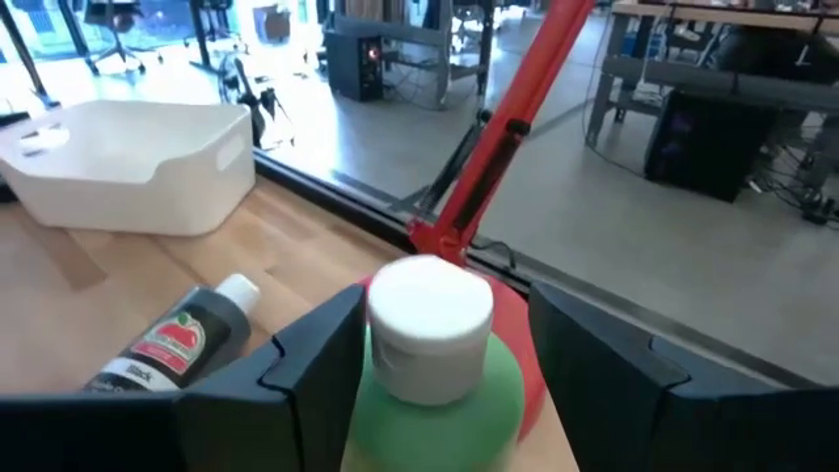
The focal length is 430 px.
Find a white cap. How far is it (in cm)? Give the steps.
Pixel: (237, 289)
Endpoints: (224, 279), (255, 303)
Size in the image = √((255 − 224)² + (303 − 279)²) = 39 px
Real size ≈ 2.6 cm
Distance from the camera = focal length × real size / size in the image = 430 × 2.6 / 39 = 28.7 cm
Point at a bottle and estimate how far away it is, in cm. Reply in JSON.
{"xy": [193, 341], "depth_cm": 23.1}
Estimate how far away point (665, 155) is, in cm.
223.7
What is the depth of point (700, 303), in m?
1.542
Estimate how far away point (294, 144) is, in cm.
268.7
